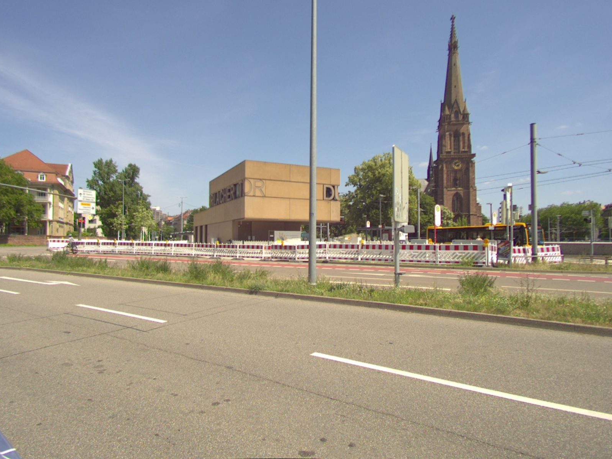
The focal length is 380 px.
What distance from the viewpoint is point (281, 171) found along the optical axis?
3236 centimetres

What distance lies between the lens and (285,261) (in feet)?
80.0

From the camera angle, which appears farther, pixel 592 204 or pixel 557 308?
pixel 592 204

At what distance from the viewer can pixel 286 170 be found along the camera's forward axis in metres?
32.5

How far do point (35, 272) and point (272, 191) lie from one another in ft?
64.0

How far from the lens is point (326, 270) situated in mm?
18157

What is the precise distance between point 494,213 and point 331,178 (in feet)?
50.1

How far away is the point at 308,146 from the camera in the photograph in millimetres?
9766

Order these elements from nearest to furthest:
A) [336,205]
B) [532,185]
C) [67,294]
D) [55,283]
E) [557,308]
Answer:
[557,308] < [67,294] < [55,283] < [532,185] < [336,205]

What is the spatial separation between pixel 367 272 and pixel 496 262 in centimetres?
612

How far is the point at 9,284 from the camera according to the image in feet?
38.5

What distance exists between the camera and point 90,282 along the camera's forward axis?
12052 millimetres

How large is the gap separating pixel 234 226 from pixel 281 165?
678 centimetres

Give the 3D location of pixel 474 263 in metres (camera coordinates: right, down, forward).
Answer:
(7.76, 1.51, 18.26)

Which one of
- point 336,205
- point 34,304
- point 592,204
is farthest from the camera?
point 336,205

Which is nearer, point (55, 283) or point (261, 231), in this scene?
point (55, 283)

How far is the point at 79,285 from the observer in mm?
11517

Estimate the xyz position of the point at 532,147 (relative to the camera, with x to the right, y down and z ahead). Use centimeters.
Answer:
(1144, -408, 2023)

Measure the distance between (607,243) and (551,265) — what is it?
27588 mm

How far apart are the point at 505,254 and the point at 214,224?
28.6 meters

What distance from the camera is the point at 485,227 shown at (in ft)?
127

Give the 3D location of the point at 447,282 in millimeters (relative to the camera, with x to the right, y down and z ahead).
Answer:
(4767, 1724, 13330)

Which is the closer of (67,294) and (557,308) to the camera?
(557,308)
